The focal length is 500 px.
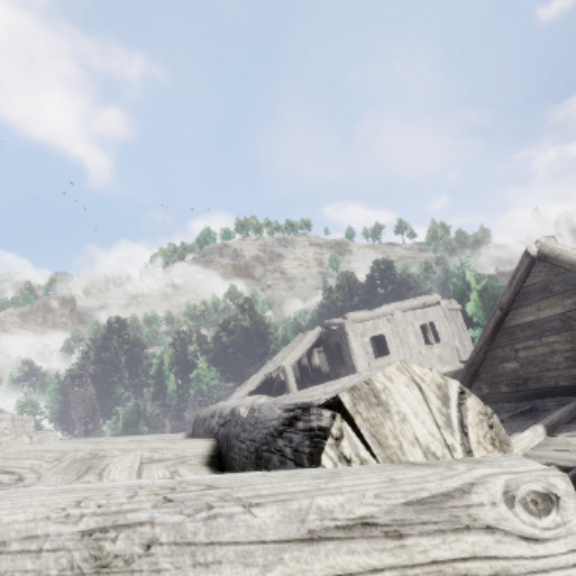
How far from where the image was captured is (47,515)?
2.78 feet

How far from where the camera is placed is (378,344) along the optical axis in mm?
22494

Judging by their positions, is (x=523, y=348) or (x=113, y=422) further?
(x=113, y=422)

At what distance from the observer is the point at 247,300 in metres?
64.3

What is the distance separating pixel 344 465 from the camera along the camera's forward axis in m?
1.13

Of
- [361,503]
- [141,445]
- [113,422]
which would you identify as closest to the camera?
[361,503]

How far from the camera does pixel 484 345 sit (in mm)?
11580

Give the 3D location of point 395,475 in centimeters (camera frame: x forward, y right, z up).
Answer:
(109, 25, -43)

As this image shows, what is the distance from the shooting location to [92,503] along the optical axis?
90 cm

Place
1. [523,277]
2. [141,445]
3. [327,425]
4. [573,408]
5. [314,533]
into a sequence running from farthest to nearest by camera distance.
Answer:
[523,277] → [573,408] → [141,445] → [327,425] → [314,533]

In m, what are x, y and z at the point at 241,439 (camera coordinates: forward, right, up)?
(2.24, -0.22, -0.71)

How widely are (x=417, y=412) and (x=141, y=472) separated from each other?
1895 millimetres

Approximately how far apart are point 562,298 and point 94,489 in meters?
10.2

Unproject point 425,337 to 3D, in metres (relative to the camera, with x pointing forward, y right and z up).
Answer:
(22.74, 6.28, -2.43)

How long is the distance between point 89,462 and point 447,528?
216 cm

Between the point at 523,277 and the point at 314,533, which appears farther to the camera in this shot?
the point at 523,277

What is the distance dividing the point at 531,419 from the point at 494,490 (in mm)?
9842

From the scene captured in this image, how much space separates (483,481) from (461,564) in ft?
0.64

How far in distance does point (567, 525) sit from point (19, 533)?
111 cm

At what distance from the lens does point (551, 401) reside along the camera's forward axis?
9.58 m

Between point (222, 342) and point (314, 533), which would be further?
point (222, 342)

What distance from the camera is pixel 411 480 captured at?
1066 millimetres

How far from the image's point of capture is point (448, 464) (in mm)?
1176
